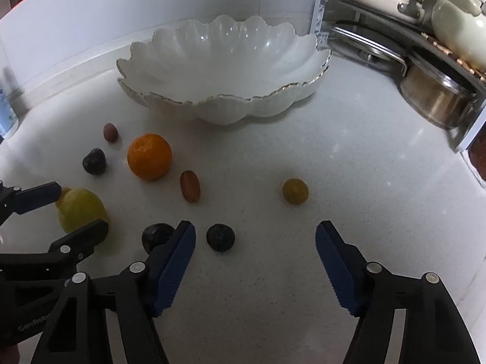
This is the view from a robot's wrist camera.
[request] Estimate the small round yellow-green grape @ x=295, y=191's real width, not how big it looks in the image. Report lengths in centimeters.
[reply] roughly 2 centimeters
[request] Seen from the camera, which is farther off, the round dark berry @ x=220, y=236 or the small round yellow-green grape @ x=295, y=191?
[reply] The small round yellow-green grape sits farther back.
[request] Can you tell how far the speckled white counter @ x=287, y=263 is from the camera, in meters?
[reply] 0.16 meters, roughly.
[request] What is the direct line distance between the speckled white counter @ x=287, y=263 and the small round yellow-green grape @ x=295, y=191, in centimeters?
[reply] ~6 centimeters
